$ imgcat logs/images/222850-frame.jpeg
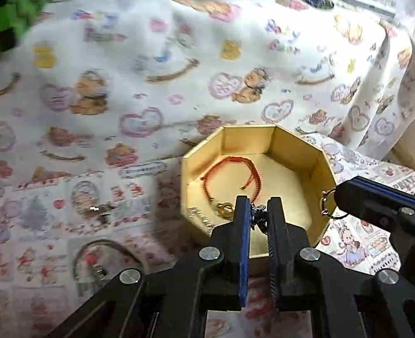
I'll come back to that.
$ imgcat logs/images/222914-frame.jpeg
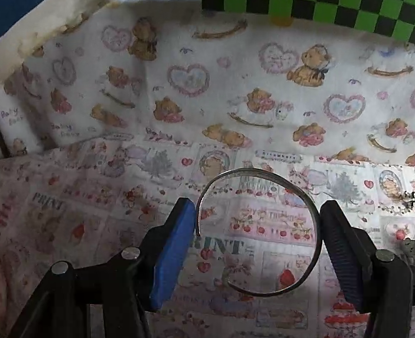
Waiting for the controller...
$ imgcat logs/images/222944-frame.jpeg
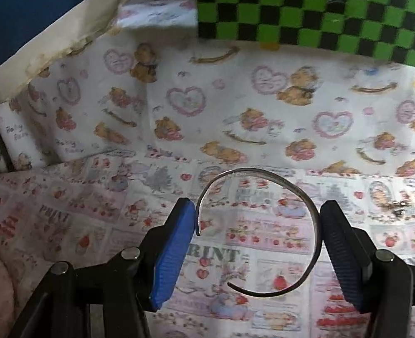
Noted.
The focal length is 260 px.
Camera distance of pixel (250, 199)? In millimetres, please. 233
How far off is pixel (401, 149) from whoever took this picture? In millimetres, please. 204
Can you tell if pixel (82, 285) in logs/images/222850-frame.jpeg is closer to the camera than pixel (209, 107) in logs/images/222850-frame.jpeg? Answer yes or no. yes
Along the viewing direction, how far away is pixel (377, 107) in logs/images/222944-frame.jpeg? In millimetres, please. 180
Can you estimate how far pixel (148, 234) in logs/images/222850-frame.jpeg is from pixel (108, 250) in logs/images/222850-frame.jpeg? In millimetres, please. 36
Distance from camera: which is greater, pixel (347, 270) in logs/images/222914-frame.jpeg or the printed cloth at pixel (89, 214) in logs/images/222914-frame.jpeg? printed cloth at pixel (89, 214) in logs/images/222914-frame.jpeg
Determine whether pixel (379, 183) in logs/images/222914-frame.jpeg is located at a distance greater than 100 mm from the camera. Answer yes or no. yes
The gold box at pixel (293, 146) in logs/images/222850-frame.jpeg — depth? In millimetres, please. 225
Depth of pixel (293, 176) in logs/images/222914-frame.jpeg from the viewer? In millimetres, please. 221
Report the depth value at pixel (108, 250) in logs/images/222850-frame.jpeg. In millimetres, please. 187
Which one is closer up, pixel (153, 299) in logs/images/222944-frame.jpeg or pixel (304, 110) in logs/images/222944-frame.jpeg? pixel (153, 299) in logs/images/222944-frame.jpeg
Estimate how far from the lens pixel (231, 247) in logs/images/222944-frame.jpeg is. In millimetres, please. 202
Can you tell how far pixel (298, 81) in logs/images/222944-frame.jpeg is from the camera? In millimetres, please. 182
